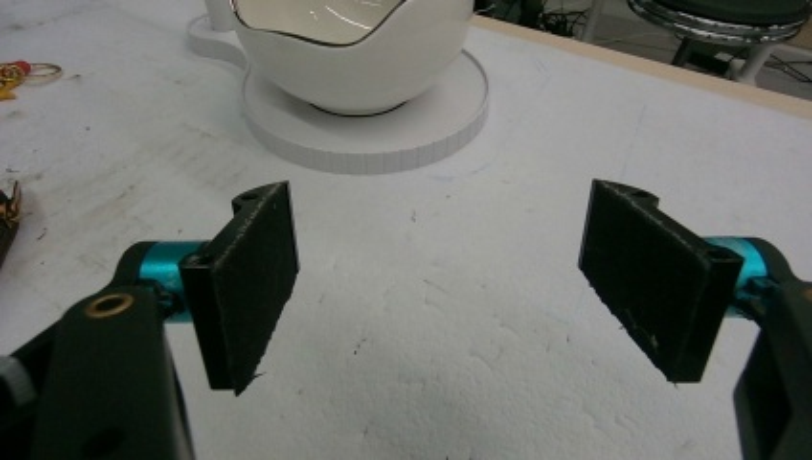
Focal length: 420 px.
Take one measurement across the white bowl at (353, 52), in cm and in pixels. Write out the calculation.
True size ≈ 11.0 cm
Edge pixels: (249, 57), (454, 57)
Apparent size = 454 - 249 = 205 px
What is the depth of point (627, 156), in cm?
25.4
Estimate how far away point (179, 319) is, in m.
0.080
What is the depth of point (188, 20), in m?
0.371
